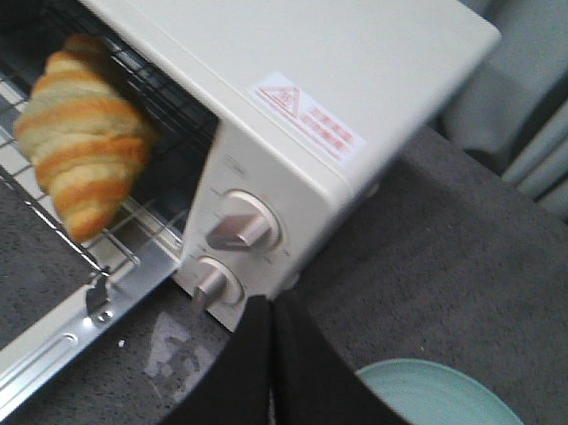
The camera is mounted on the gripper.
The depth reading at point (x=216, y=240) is 23.8 centimetres.
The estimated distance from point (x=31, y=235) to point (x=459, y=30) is 33.2 centimetres.
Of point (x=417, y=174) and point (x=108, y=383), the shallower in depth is point (x=108, y=383).
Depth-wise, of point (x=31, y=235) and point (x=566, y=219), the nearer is point (x=31, y=235).
